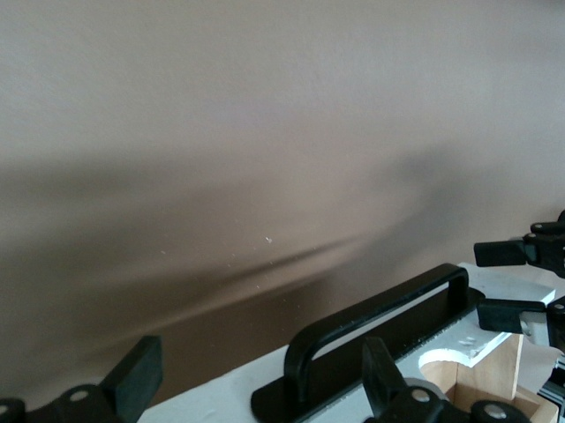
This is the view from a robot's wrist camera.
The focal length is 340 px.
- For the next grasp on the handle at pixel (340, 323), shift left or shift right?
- right
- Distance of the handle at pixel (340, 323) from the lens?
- about 199 millimetres
